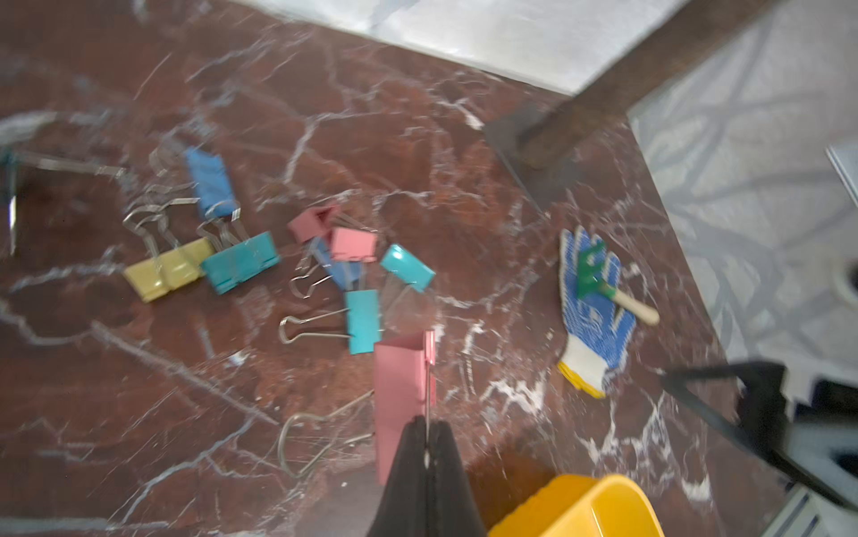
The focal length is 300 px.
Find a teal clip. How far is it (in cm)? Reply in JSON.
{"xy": [362, 300], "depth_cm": 26.2}
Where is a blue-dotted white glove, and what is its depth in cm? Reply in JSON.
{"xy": [600, 325], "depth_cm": 41.0}
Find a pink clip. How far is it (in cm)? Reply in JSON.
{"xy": [353, 243], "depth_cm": 27.2}
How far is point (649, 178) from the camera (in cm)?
61.7
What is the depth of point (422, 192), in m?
0.358
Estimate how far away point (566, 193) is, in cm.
47.8
